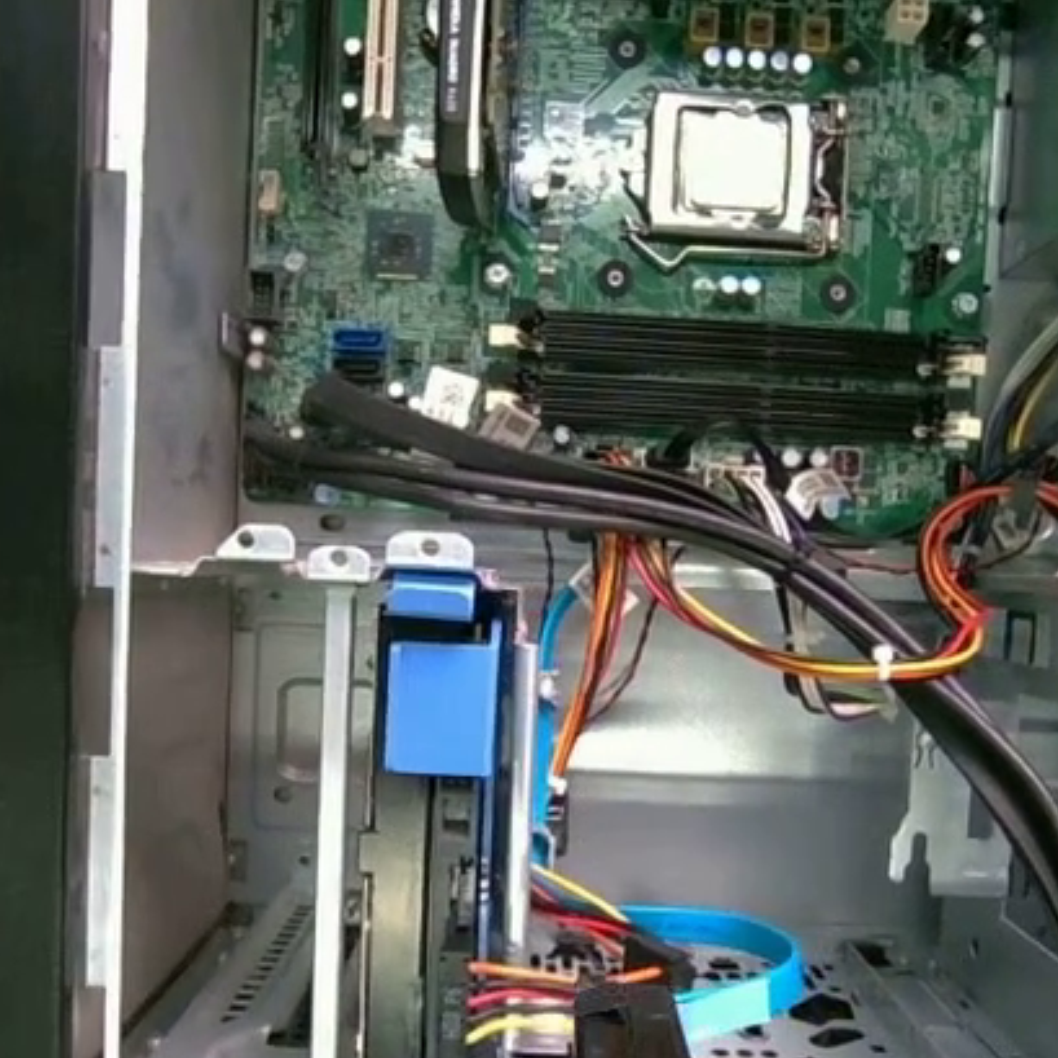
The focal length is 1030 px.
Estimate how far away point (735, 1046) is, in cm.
29.8
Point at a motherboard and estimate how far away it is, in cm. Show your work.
Position in the image: (671, 223)
Endpoints: (251, 217), (984, 262)
Apparent span = sqrt((984 - 251)^2 + (262 - 217)^2) = 734 px
Actual span: about 24.6 cm
Depth = focal length * actual span / apparent span = 1030 * 24.6 / 734 = 34.5 cm
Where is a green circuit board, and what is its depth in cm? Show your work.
Position in the image: (591, 53)
Endpoints: (254, 206), (986, 206)
Apparent span = 986 - 254 = 732 px
Actual span: about 24.4 cm
Depth = focal length * actual span / apparent span = 1030 * 24.4 / 732 = 34.3 cm
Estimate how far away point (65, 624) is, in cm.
18.5
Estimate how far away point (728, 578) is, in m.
0.365
